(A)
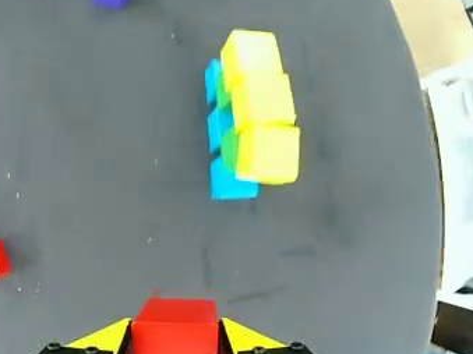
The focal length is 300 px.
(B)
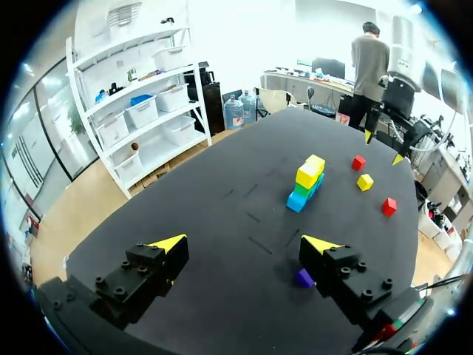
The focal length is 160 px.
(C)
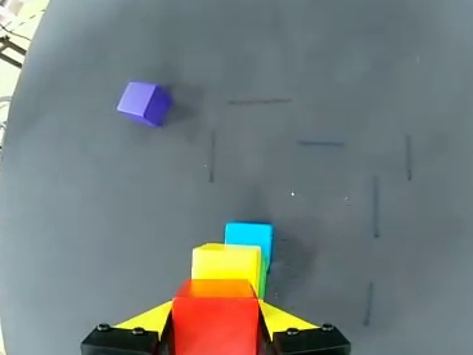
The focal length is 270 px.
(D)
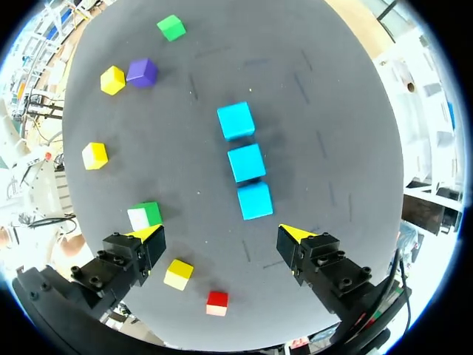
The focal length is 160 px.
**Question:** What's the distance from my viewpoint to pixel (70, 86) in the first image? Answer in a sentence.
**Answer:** I'd say 22.1 cm.

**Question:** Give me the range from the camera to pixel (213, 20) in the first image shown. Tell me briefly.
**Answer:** Close to 27.0 cm.

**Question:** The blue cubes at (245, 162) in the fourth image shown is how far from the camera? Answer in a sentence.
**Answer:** The camera is 14.5 cm from the blue cubes at (245, 162) in the fourth image shown.

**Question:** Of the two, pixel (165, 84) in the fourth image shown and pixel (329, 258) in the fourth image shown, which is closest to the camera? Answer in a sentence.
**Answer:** Pixel (329, 258) in the fourth image shown is closer to the camera.

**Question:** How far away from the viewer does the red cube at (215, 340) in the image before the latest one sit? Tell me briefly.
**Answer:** Maybe 8.2 cm.

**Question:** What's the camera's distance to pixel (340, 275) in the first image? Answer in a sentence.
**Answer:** It's about 28.3 cm away.

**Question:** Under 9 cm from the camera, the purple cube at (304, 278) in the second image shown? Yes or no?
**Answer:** no

